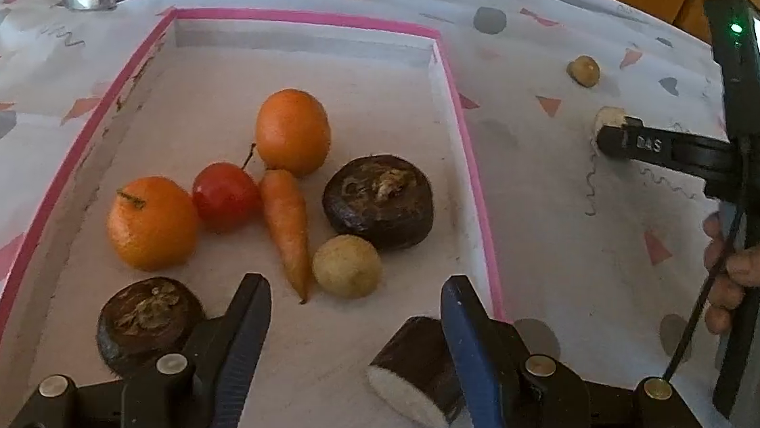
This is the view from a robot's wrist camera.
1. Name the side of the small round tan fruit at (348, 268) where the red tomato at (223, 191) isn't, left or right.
Right
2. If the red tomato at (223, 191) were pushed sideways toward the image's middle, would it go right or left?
Right
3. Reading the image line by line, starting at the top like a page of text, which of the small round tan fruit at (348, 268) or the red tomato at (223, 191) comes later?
The small round tan fruit
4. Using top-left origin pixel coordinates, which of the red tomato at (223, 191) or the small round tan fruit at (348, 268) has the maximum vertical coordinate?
The small round tan fruit
